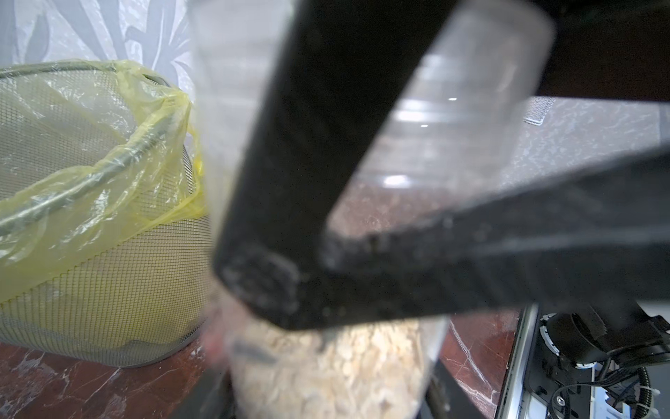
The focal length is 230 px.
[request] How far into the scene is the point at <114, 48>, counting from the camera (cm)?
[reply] 40.6cm
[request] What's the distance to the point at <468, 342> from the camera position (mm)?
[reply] 364mm
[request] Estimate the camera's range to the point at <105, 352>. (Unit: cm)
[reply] 26.2cm
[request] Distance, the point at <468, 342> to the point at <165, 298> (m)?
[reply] 0.424m
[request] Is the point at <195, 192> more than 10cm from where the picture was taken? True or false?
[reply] True
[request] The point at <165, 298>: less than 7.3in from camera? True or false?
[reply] False
